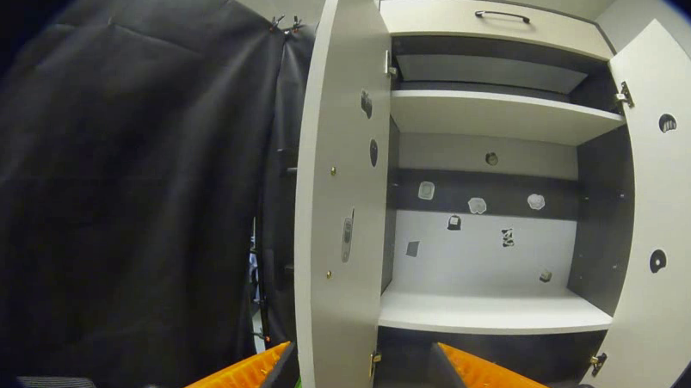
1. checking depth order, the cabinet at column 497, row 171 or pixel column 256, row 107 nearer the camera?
The cabinet at column 497, row 171
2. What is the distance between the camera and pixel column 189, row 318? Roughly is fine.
55 centimeters
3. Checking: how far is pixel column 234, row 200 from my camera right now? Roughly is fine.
72 centimeters
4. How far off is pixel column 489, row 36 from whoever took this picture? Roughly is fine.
41 centimeters
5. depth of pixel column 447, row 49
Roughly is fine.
50 centimeters
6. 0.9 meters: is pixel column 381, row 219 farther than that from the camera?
No
